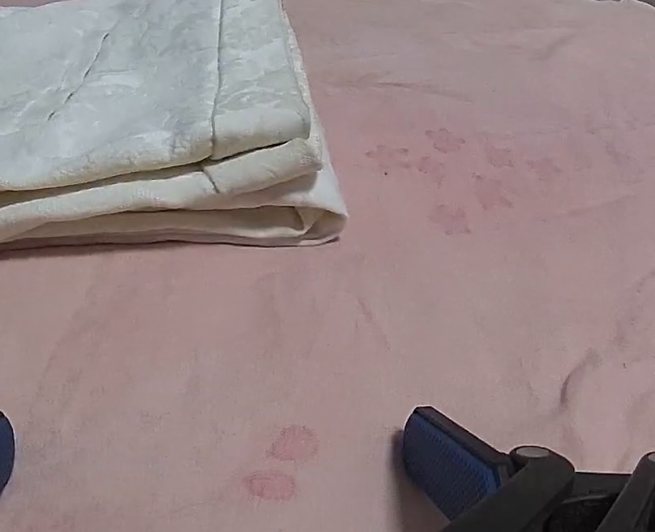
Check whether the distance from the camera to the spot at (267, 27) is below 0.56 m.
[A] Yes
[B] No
[A] Yes
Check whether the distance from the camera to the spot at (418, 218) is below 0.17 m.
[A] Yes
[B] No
[B] No
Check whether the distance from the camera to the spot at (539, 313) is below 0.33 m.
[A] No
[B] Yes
[B] Yes
